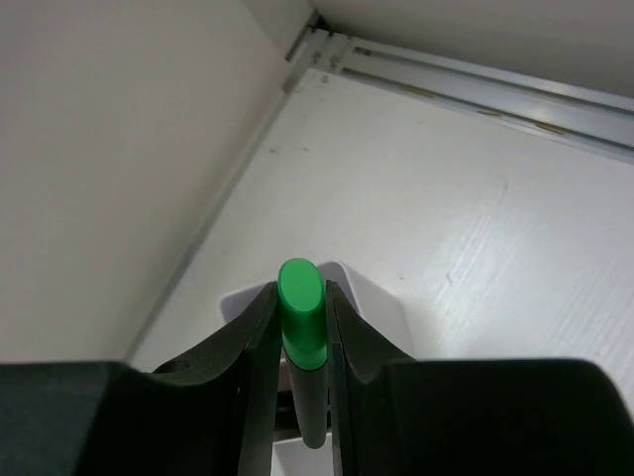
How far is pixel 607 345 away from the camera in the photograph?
27.2 cm

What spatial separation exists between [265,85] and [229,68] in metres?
0.058

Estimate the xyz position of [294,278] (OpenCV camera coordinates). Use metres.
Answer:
(-0.008, 0.013, 0.132)

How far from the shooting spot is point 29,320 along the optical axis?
37.4cm

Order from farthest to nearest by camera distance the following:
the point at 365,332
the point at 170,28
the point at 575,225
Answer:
the point at 170,28 → the point at 575,225 → the point at 365,332

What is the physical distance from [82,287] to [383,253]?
308 millimetres

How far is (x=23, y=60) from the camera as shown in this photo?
0.284 m

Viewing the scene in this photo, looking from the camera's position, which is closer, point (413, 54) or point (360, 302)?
point (360, 302)

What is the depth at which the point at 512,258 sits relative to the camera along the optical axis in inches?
12.39

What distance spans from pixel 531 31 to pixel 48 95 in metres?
0.400

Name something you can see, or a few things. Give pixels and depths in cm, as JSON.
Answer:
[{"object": "green highlighter", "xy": [301, 322], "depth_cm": 12.5}]

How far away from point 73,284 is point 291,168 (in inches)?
10.05

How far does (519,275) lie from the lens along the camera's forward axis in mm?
309

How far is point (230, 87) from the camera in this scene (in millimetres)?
431

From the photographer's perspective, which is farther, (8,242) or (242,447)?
(8,242)

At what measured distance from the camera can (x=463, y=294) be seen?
12.75 inches

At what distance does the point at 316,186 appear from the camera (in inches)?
16.45

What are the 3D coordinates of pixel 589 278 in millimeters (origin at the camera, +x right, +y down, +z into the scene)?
(201, 28, 288)
